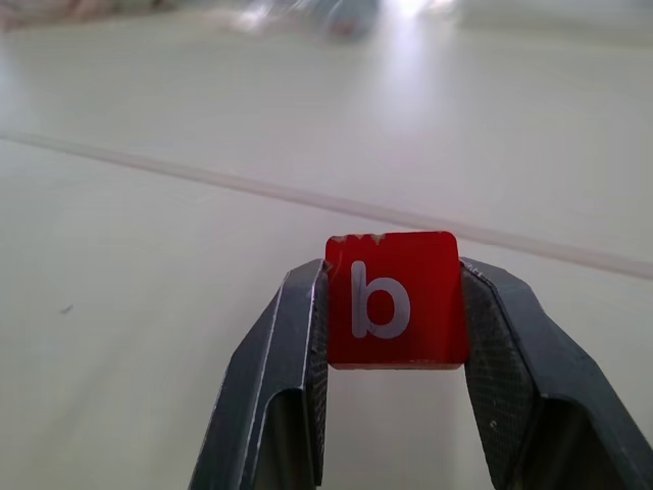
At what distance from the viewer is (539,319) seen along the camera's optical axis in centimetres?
6.6

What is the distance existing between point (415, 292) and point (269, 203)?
0.347 feet

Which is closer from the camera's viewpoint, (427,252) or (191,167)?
(427,252)

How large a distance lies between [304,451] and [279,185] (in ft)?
0.465

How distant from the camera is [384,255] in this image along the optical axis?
0.096 metres

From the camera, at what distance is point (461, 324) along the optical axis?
8.7 centimetres

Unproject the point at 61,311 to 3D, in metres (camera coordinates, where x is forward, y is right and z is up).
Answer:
(0.148, -0.096, -0.025)

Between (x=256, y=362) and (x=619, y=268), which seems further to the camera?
(x=619, y=268)

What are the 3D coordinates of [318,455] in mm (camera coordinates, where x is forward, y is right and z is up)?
(66, 0, -35)

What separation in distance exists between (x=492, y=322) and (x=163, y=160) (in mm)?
187

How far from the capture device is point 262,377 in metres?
0.062

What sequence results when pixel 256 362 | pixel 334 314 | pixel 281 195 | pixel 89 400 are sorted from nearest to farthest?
pixel 256 362, pixel 334 314, pixel 89 400, pixel 281 195

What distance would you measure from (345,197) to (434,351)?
0.108 m

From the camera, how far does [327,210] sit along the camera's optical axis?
0.584 feet

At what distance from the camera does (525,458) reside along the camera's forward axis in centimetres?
6.1

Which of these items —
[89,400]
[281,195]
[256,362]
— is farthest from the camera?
[281,195]

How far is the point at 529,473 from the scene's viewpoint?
61 millimetres

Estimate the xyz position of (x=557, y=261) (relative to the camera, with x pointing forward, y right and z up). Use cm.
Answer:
(15.1, 8.9, -0.6)

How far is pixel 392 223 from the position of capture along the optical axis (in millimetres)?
170

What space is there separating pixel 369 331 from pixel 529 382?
0.037 m

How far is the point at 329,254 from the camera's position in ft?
0.321

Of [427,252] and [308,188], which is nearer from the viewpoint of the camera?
[427,252]

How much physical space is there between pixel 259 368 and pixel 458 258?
2.10 inches
